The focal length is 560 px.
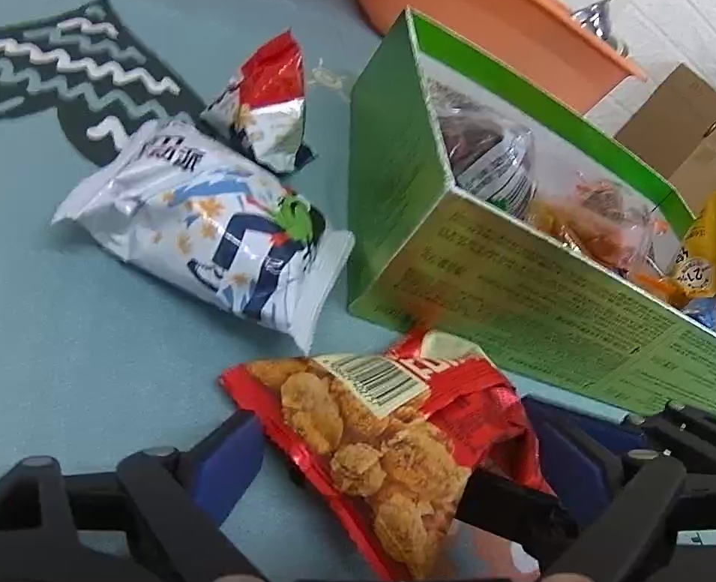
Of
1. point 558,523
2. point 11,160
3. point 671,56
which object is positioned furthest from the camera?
point 671,56

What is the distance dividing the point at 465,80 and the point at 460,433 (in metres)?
0.28

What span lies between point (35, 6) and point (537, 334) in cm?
32.1

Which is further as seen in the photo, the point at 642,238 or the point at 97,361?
the point at 642,238

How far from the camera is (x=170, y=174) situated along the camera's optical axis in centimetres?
16.9

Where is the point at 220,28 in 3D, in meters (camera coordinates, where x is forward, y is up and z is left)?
(0.337, 0.174, 0.095)

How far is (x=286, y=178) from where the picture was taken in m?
0.26

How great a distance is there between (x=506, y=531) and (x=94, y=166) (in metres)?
0.20

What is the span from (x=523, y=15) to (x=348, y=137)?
0.25 m

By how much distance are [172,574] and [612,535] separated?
0.199 ft

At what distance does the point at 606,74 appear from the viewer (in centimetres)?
50.2

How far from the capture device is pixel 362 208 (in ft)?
0.82

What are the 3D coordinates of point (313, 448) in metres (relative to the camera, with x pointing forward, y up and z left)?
(0.147, -0.043, 0.012)

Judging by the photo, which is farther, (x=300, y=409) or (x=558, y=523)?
(x=300, y=409)

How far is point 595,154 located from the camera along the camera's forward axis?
0.40m

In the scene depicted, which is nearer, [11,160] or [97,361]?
[97,361]

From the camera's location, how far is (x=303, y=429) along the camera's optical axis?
0.492 feet

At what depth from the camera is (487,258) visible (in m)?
0.20

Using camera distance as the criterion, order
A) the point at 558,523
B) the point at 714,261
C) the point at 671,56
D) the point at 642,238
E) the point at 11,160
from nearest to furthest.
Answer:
the point at 558,523
the point at 11,160
the point at 642,238
the point at 714,261
the point at 671,56

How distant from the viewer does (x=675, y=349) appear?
238mm

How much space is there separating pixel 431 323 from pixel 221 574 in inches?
6.60

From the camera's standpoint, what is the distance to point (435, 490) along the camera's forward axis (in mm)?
136

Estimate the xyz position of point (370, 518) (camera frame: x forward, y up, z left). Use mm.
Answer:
(137, -59, -3)
